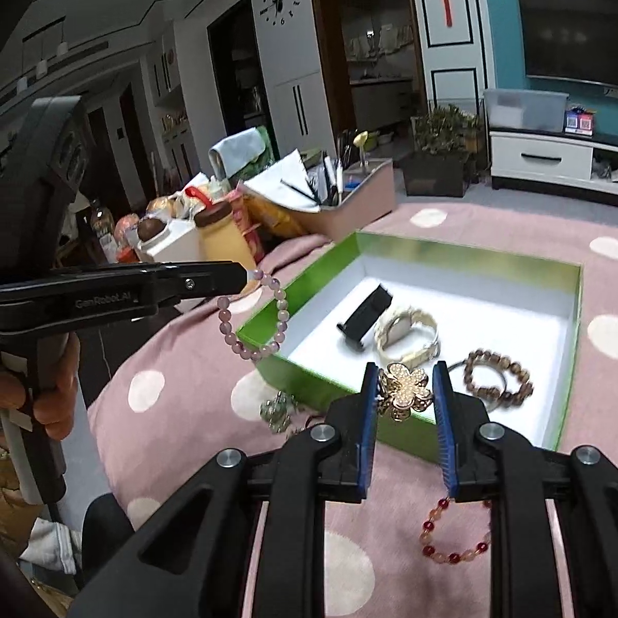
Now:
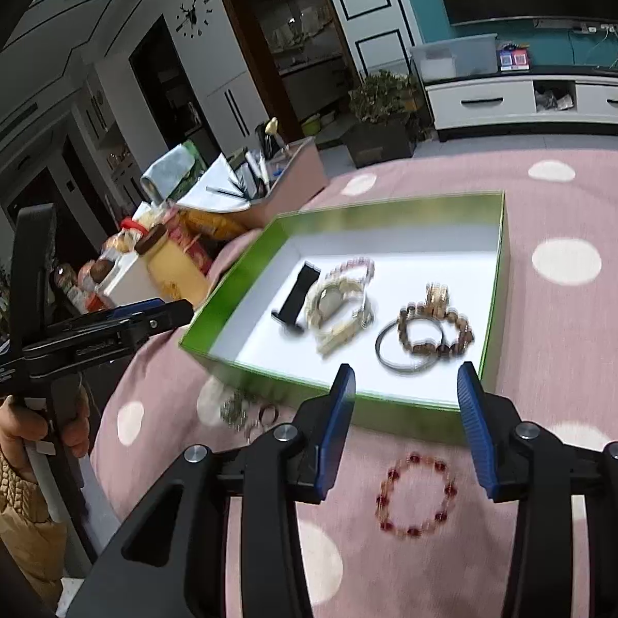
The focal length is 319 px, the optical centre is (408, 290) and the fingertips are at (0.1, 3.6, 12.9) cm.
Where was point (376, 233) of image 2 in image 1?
[447, 272]
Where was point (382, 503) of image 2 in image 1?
[428, 529]
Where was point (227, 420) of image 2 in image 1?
[266, 420]
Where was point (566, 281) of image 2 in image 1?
[615, 355]
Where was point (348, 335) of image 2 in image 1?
[414, 365]
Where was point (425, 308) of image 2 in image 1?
[493, 356]
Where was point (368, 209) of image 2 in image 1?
[445, 247]
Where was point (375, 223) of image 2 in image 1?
[447, 263]
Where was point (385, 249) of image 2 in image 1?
[454, 290]
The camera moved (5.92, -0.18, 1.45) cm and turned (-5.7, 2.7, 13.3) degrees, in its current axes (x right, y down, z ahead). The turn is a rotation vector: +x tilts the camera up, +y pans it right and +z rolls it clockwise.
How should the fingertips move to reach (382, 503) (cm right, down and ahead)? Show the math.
In image 1: (428, 529)
Lens distortion: too large to triangulate
Depth by eye ≈ 18.1 cm
Right of the camera ≈ -1.8 cm
Down from the camera ≈ 14.4 cm
From the fingertips = (right, down, depth) - fingertips = (-1.8, 14.4, 18.1) - (0.1, 3.6, 12.9) = (-1.9, 10.8, 5.2) cm
Would closing now pinch that exact spot? no
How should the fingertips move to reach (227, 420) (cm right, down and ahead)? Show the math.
In image 1: (266, 420)
Lens distortion: too large to triangulate
Depth by eye ≈ 26.0 cm
Right of the camera ≈ -18.0 cm
Down from the camera ≈ 12.9 cm
From the fingertips = (right, down, depth) - fingertips = (-18.0, 12.9, 26.0) - (0.1, 3.6, 12.9) = (-18.1, 9.3, 13.1) cm
Would closing now pinch that exact spot? no
